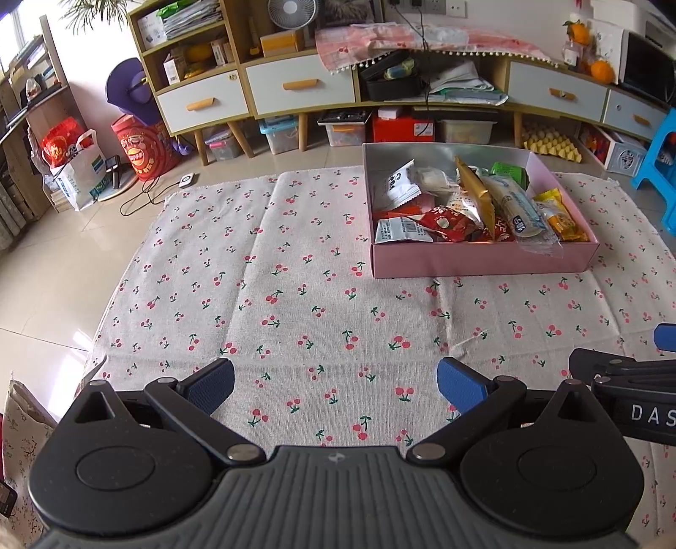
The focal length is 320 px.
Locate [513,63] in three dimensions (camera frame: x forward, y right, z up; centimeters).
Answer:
(72.6, 59.9, 75.0)

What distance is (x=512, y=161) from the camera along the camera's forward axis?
37.0 centimetres

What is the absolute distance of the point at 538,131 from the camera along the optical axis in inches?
40.44

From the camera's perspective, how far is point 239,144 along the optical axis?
1184 millimetres

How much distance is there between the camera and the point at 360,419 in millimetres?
216

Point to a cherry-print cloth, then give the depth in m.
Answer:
(296, 296), 0.296 m

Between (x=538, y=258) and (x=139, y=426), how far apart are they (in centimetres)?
32.3

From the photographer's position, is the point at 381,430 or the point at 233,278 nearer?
the point at 381,430

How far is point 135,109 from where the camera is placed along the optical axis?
95.0cm

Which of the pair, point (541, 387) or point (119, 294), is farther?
point (119, 294)

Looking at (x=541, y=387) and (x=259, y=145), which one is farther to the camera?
(x=259, y=145)

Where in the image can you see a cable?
[144, 199]

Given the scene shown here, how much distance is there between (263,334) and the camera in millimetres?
273

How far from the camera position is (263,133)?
1.079 m

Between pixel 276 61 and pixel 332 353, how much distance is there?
3.284ft

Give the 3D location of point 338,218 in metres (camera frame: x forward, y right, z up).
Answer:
(0.357, 0.004, 0.078)

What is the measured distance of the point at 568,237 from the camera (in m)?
0.240

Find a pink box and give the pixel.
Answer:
[482, 258]

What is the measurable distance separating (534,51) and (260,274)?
1.168 m

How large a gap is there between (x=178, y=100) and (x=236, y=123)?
0.858ft
